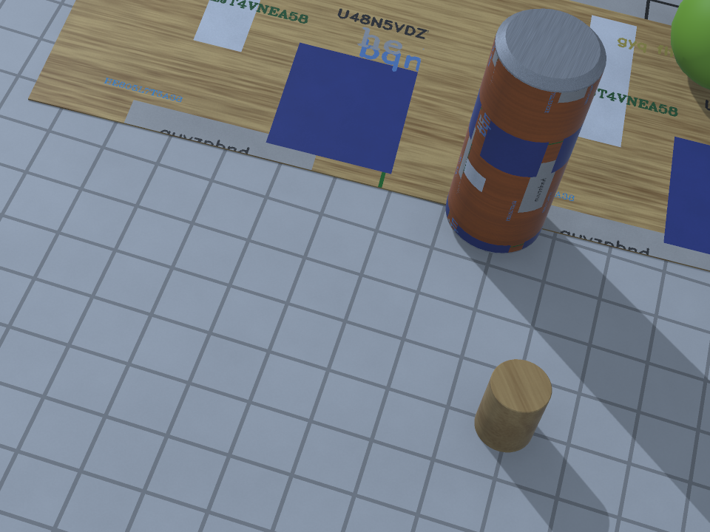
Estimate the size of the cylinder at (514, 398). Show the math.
Actual span ≈ 4.7 cm
Edge pixels: (492, 448), (531, 363)
Span in the image = √((531 − 492)² + (448 − 363)²) = 94 px
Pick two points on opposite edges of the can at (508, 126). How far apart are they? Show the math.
Actual span ≈ 5.2 cm
Edge pixels: (472, 114), (573, 148)
Span in the image = √((573 − 472)² + (148 − 114)²) = 107 px
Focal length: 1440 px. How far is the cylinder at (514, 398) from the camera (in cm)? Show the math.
Depth = focal length × actual span ÷ span in the image = 1440 × 4.7 ÷ 94 = 72.0 cm
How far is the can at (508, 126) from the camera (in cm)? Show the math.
Depth = focal length × actual span ÷ span in the image = 1440 × 5.2 ÷ 107 = 70.0 cm
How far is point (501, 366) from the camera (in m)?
0.674
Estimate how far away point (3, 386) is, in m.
0.677
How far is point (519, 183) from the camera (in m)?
0.709
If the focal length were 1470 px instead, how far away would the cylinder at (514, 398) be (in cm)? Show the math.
Depth = focal length × actual span ÷ span in the image = 1470 × 4.7 ÷ 94 = 73.5 cm
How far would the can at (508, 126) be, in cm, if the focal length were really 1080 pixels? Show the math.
Depth = focal length × actual span ÷ span in the image = 1080 × 5.2 ÷ 107 = 52.5 cm
